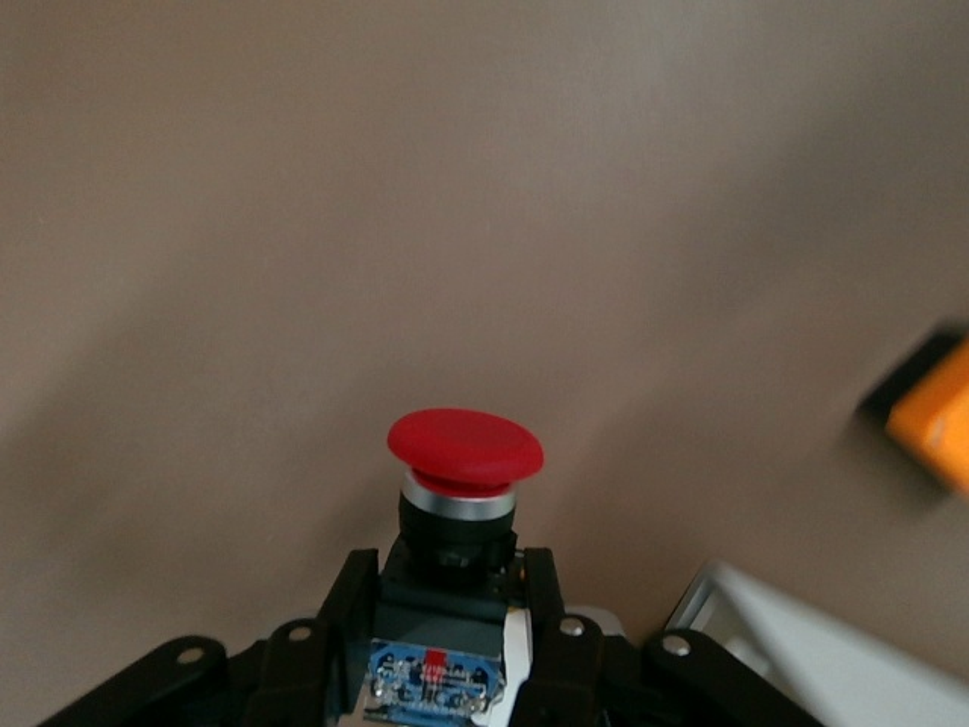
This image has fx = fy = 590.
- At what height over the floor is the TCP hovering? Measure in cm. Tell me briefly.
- The tips are 21.6 cm up.
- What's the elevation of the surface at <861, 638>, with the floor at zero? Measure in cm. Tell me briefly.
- It's 0.0 cm up.
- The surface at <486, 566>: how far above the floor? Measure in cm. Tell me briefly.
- It's 23.2 cm up.
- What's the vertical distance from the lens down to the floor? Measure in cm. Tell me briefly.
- It's 36.5 cm up.
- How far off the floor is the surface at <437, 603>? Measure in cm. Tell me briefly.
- It's 23.7 cm up.
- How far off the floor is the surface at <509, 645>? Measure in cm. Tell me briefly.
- Its height is 23.4 cm.
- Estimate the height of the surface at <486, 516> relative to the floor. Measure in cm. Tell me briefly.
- It's 23.5 cm up.
